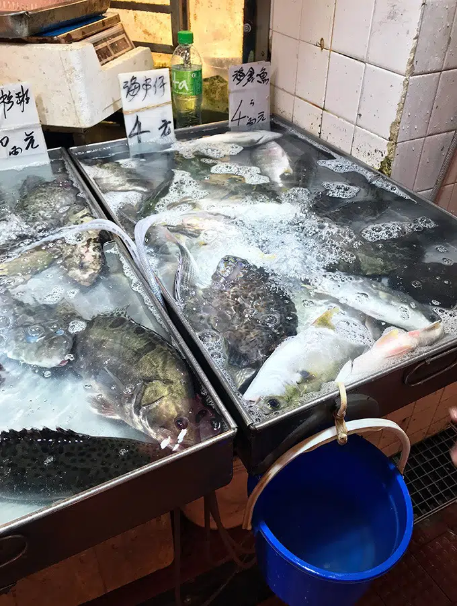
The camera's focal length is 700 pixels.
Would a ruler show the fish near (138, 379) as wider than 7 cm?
yep
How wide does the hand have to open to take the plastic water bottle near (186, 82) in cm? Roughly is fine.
roughly 7 cm
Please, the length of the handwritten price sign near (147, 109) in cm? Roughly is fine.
Somewhere around 17 cm.
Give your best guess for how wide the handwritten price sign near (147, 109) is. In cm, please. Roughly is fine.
11 cm, roughly.
